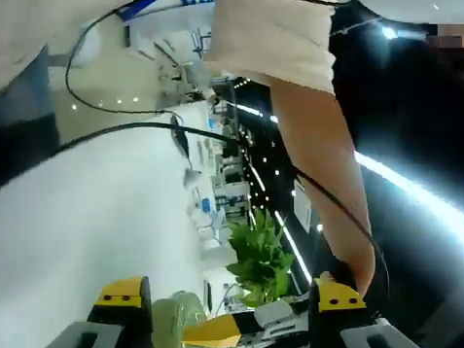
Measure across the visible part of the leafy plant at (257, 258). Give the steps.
Actual size ≈ 18.3 cm
Endpoints: (230, 272), (281, 247)
Size in pixels = √((281 − 230)² + (272 − 247)²) = 57 px
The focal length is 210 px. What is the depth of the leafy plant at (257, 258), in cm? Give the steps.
Depth = focal length × actual size ÷ size in pixels = 210 × 18.3 ÷ 57 = 67.4 cm
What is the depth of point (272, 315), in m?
0.141
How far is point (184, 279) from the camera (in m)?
0.453
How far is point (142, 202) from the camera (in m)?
0.303
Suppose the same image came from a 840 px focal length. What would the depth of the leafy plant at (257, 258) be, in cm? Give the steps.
Depth = focal length × actual size ÷ size in pixels = 840 × 18.3 ÷ 57 = 269.7 cm
